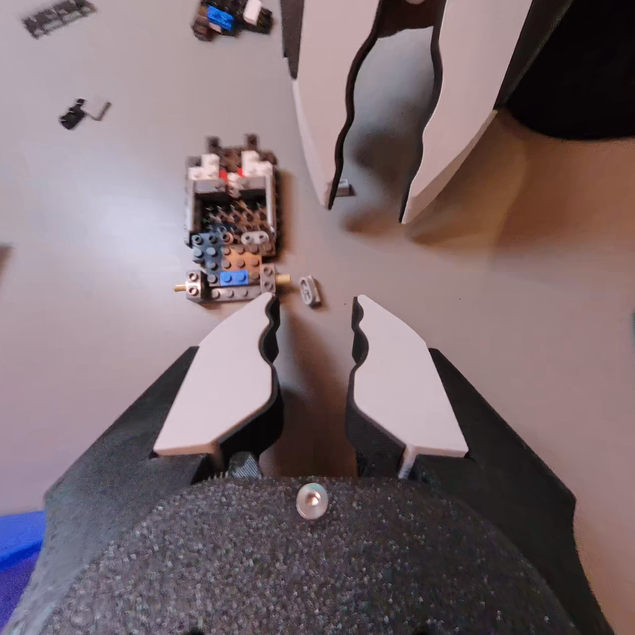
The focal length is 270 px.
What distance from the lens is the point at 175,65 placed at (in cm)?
19.1

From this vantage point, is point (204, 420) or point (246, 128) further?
point (246, 128)

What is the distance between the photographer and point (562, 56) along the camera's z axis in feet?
0.521

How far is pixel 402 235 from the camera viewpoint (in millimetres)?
161

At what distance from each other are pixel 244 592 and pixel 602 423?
18.5cm

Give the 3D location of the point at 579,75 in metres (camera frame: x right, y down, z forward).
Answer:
(0.154, -0.142, 0.156)

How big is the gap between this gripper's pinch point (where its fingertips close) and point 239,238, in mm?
61

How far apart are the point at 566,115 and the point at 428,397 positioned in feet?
0.676

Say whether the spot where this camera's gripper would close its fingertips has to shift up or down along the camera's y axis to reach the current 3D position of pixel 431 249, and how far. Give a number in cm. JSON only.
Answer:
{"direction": "up", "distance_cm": 3.1}

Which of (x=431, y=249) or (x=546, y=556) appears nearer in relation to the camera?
(x=546, y=556)

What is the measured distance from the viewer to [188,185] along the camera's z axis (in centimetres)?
15.7

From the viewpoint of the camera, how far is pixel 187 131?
0.590 feet

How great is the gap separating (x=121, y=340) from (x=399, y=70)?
25.3 cm

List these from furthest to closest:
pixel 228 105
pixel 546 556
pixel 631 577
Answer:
pixel 228 105 > pixel 631 577 > pixel 546 556

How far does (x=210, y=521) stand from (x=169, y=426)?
2.8cm

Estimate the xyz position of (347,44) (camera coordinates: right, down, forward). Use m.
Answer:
(0.011, -0.102, 0.100)

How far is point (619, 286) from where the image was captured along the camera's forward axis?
0.494ft

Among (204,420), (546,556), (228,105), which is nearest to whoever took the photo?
(546,556)

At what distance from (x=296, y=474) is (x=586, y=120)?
0.264 m

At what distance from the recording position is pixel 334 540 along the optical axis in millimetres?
44

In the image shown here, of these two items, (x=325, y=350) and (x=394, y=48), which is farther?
(x=394, y=48)

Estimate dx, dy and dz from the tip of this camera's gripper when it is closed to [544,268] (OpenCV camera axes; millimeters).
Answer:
(133, -19, 11)

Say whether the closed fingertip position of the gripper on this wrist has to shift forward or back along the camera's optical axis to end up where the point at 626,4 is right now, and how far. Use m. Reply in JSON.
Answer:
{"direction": "forward", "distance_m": 0.019}

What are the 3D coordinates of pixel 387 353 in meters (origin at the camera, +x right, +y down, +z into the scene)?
(0.024, 0.012, 0.090)

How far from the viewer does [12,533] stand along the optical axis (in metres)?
0.102

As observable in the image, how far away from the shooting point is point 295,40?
0.102 m

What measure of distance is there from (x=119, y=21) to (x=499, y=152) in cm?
29.2
